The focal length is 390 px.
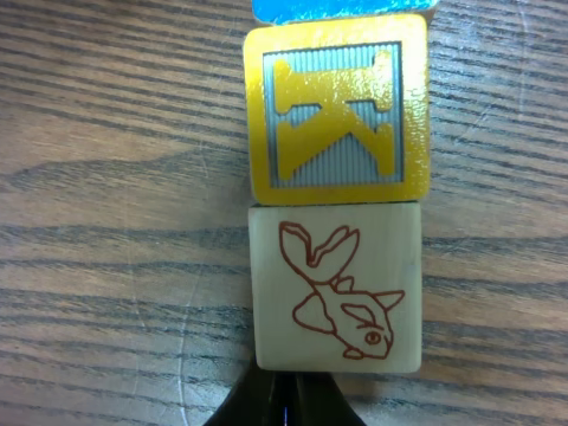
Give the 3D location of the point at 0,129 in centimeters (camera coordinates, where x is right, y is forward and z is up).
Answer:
(-7.8, 10.5, 2.3)

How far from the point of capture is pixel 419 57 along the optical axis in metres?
0.061

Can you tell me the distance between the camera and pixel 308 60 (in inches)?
2.48

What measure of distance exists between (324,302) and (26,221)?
0.295ft

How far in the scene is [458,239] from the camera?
0.308 ft

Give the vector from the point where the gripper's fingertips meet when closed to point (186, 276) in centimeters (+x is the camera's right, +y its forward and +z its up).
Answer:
(-2.6, 0.8, 1.7)

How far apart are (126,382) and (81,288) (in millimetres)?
30

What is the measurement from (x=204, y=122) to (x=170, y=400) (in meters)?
0.077

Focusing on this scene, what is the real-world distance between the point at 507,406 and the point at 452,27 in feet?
0.309

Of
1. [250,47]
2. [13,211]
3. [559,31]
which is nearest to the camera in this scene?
[250,47]

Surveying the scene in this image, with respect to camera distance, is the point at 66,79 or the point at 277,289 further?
the point at 66,79

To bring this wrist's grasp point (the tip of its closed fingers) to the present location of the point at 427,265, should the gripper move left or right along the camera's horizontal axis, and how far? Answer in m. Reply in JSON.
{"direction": "right", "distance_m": 0.036}

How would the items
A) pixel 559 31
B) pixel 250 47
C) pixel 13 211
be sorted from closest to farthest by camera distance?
1. pixel 250 47
2. pixel 559 31
3. pixel 13 211

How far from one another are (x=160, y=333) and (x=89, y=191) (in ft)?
0.142

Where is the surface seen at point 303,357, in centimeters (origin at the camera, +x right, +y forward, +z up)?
(0.4, 6.9, -2.6)

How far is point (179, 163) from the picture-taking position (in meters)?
0.100

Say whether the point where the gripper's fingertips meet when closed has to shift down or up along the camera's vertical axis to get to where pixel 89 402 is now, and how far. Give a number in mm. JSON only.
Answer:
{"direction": "down", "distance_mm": 21}

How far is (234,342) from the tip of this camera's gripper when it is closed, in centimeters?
1.6

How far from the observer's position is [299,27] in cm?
6.3

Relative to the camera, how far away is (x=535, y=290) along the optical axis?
0.093 meters

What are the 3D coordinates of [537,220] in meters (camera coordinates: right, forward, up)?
(0.061, 0.091, -0.002)

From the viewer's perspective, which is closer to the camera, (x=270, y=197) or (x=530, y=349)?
(x=270, y=197)

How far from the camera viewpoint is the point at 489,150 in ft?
0.297

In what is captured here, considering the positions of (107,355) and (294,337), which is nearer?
(294,337)

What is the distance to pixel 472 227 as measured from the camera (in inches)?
3.66

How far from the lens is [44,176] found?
10.5 centimetres

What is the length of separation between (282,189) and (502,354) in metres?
0.074
